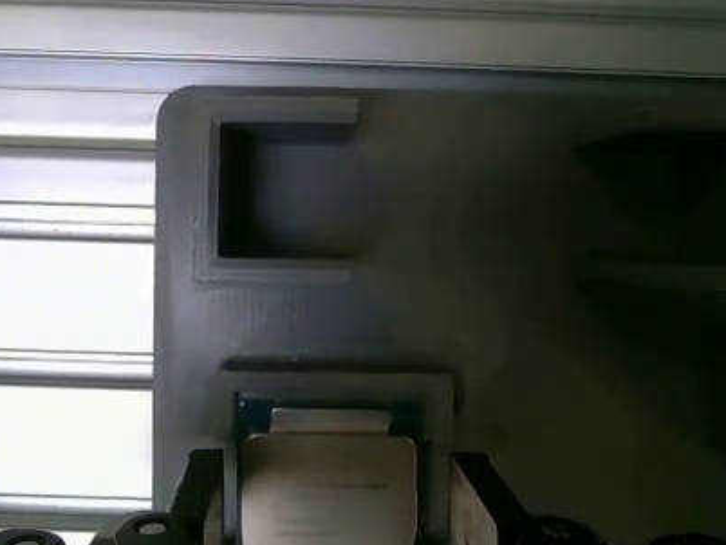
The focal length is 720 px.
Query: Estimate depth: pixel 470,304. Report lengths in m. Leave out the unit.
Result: 0.189
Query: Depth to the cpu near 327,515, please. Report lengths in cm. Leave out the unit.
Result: 17.3
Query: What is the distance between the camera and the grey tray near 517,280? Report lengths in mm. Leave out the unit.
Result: 190
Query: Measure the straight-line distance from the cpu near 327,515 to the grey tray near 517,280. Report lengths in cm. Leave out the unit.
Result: 7.6
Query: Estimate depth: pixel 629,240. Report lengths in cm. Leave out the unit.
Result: 19.3
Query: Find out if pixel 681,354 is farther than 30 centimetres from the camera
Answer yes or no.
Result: no
